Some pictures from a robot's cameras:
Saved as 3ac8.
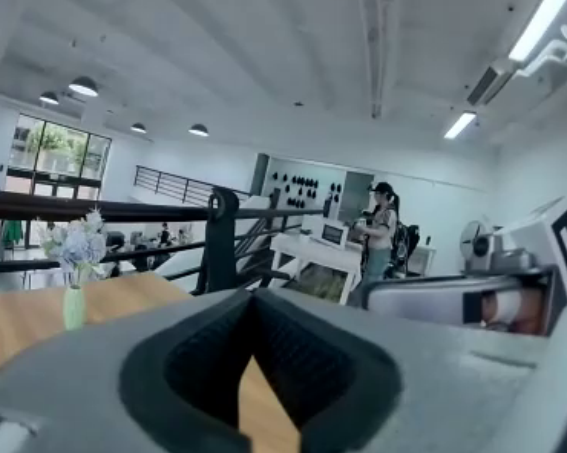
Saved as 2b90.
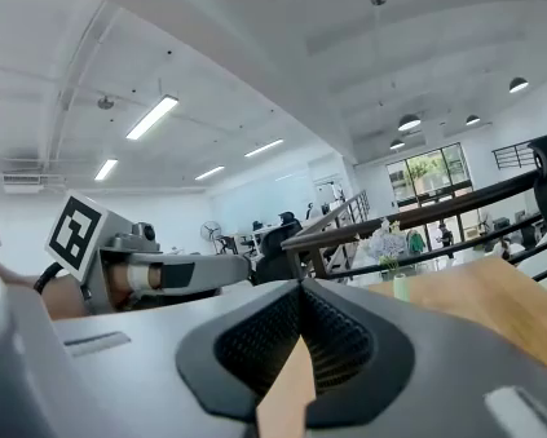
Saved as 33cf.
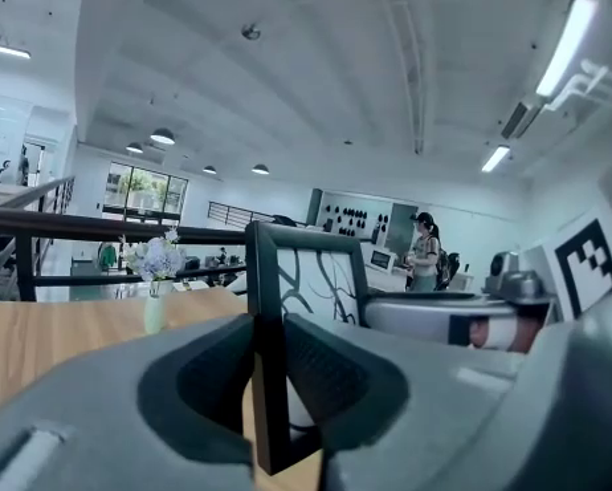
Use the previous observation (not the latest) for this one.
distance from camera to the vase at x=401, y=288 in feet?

1.8

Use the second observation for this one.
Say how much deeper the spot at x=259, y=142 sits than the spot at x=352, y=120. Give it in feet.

2.7

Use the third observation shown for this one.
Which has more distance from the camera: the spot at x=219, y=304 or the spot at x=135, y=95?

spot at x=135, y=95

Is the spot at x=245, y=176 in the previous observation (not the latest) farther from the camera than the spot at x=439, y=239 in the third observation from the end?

yes

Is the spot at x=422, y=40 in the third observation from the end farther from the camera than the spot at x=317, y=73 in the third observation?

no

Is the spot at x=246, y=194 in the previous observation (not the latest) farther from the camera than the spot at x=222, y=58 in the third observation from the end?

yes

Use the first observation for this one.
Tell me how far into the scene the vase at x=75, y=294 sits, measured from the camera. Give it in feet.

1.4

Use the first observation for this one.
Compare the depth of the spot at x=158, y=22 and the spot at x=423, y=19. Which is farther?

spot at x=158, y=22

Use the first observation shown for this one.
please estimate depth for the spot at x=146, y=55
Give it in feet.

11.0

